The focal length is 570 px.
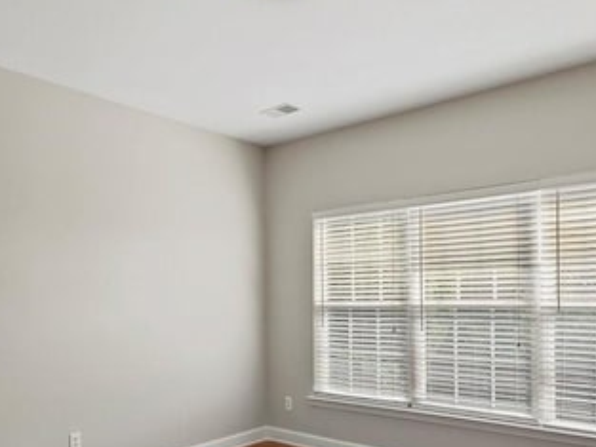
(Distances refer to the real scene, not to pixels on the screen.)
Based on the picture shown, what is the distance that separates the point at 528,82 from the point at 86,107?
9.55ft

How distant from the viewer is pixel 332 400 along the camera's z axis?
4.55 metres

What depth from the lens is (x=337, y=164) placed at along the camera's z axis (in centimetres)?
479

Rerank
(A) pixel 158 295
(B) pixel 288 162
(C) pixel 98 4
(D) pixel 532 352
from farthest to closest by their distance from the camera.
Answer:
(B) pixel 288 162 → (A) pixel 158 295 → (D) pixel 532 352 → (C) pixel 98 4

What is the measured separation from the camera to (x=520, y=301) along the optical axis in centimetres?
369

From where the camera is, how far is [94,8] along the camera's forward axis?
286 cm

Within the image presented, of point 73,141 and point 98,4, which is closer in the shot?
point 98,4

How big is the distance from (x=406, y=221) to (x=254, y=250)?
1.48 metres

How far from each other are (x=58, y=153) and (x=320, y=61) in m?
1.78

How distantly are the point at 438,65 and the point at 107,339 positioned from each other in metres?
2.80

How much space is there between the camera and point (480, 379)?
12.5ft

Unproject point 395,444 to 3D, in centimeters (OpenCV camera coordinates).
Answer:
(74, 169, 417)

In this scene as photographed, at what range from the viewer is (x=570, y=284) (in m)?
3.50

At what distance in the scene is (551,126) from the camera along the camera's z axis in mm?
3703

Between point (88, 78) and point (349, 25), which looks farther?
point (88, 78)

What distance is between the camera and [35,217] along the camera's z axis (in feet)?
11.7

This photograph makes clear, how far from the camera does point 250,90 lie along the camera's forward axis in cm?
393

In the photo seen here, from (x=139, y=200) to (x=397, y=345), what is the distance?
222cm

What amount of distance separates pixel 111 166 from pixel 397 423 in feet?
9.23

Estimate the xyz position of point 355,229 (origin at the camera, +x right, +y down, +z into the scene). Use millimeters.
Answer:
(459, 67, 4659)

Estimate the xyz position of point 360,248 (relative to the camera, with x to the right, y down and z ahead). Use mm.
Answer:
(503, 219, 4613)

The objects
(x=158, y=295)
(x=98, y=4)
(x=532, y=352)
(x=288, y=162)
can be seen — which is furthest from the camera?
(x=288, y=162)

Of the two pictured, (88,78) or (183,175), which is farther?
(183,175)
